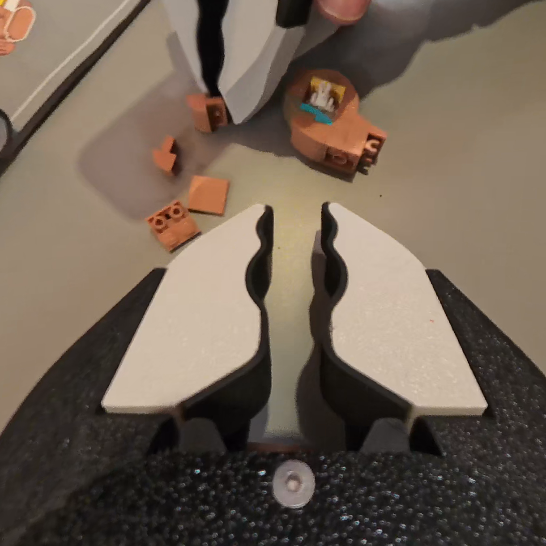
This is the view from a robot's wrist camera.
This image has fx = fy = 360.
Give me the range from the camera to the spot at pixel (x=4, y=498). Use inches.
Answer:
It's about 2.3 in away.
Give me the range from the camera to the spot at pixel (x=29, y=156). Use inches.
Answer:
It's about 6.4 in away.
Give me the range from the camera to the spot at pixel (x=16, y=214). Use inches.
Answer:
It's about 6.2 in away.
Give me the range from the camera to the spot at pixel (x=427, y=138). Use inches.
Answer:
It's about 6.5 in away.
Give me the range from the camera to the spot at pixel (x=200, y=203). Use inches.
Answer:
It's about 6.1 in away.
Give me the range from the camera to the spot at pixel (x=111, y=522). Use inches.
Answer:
It's about 2.0 in away.
